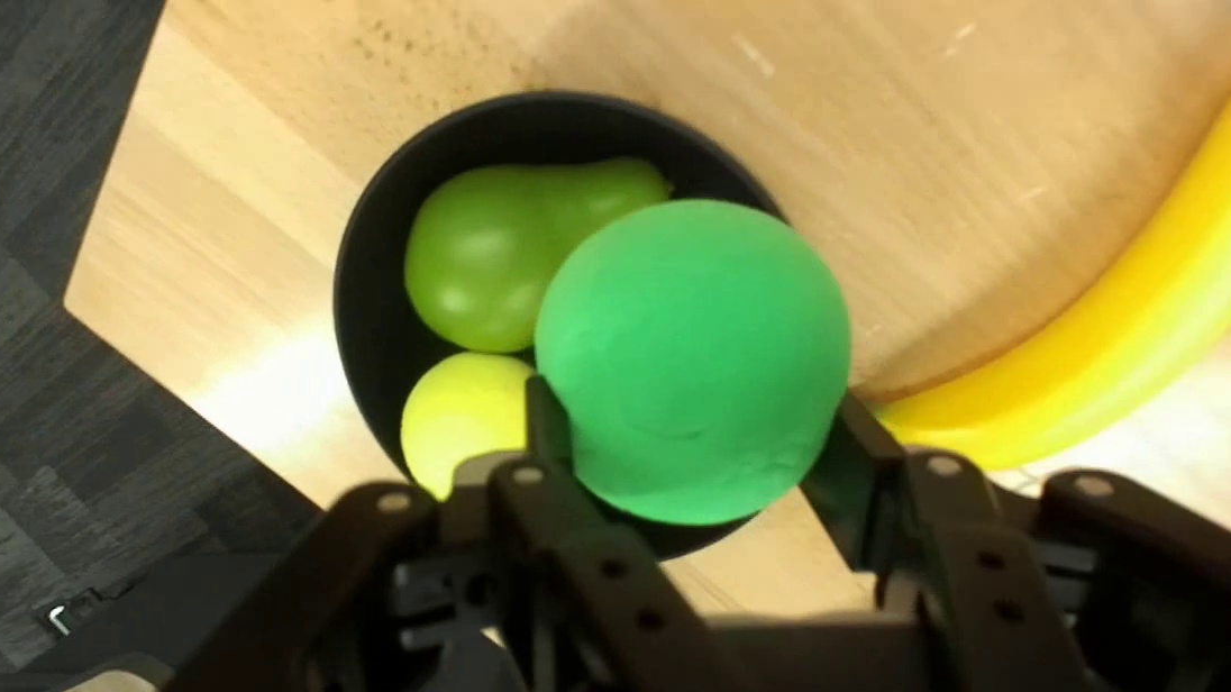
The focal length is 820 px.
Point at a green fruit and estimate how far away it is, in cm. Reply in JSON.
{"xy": [484, 261], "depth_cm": 26.6}
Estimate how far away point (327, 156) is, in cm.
33.5
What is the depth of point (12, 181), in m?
1.49
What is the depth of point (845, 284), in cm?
30.1
